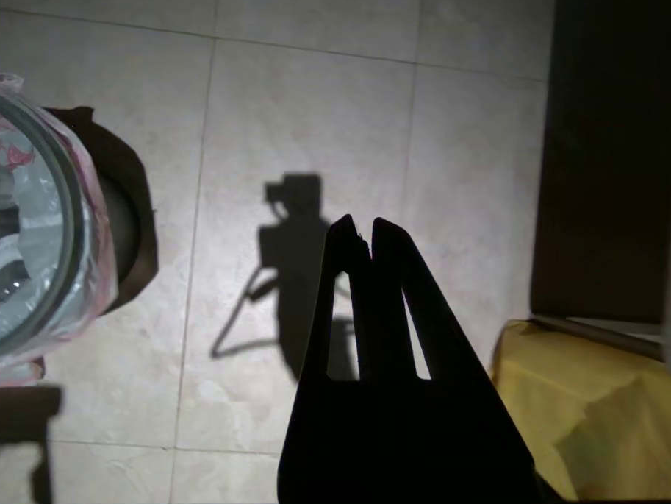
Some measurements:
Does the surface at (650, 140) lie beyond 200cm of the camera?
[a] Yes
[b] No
b
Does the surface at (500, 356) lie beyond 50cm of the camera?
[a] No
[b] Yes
b
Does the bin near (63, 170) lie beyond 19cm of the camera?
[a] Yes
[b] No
a
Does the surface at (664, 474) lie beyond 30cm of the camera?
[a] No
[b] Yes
b
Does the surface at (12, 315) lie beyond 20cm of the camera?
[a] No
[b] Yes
b
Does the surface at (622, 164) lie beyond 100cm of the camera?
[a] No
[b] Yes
a
